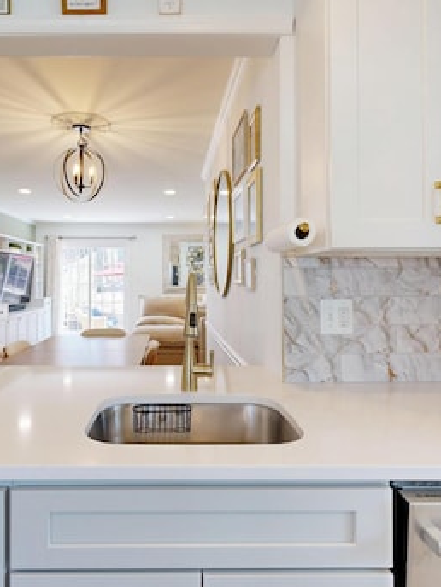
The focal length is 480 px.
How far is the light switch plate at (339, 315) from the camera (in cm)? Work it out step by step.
Edge pixels: (336, 298), (336, 335)
Actual size ≈ 12.3 cm
Size in the image = 335 - 298 = 37 px
Distance from the camera = focal length · actual size / size in the image = 480 · 12.3 / 37 = 159.6 cm
